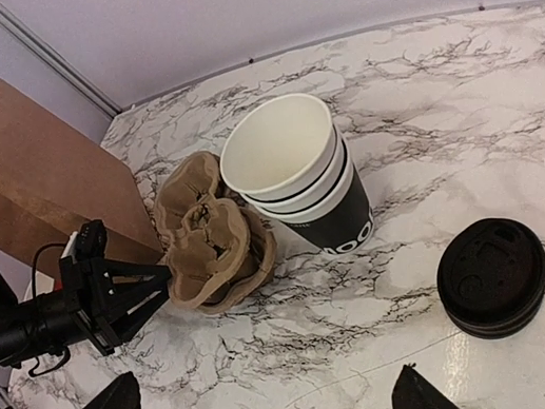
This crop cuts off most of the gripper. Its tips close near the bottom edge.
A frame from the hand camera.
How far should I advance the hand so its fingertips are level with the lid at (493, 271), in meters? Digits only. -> 0.117
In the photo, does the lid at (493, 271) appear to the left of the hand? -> no
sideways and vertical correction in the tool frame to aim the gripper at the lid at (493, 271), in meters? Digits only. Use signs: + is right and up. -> [0.163, -0.047]
